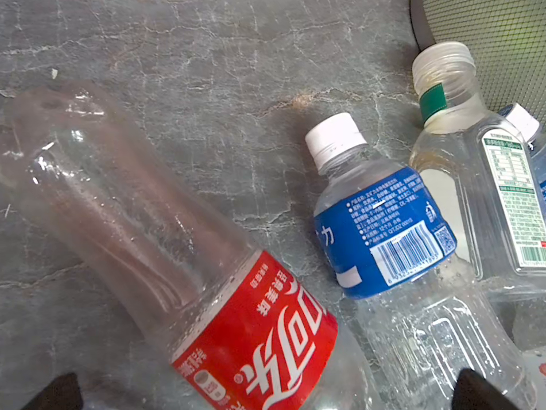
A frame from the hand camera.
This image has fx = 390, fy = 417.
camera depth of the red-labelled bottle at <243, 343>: 0.15 m
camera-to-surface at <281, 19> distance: 0.28 m
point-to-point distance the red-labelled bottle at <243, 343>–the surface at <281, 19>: 0.22 m
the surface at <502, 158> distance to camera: 0.23 m
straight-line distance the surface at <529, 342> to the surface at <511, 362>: 0.07 m
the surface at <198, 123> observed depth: 0.24 m
